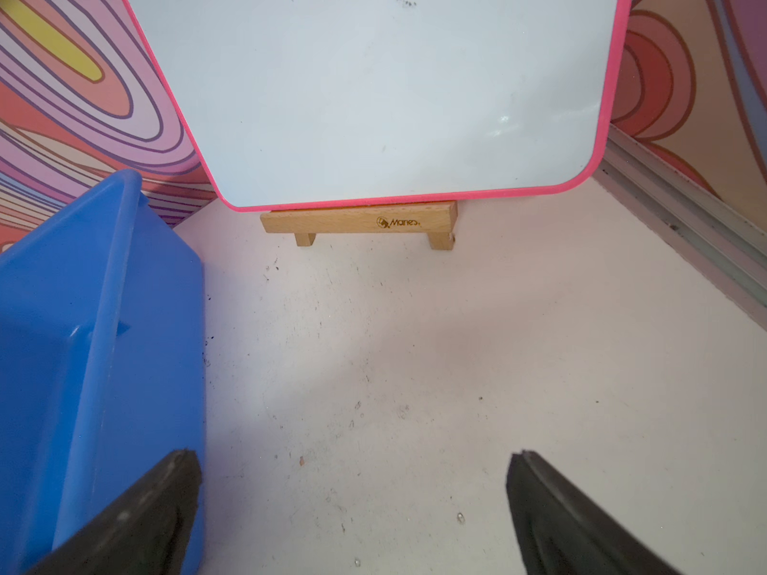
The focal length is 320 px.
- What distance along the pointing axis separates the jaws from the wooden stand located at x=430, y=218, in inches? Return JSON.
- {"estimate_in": 7.4}
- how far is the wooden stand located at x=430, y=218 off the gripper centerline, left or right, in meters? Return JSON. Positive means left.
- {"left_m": -0.053}
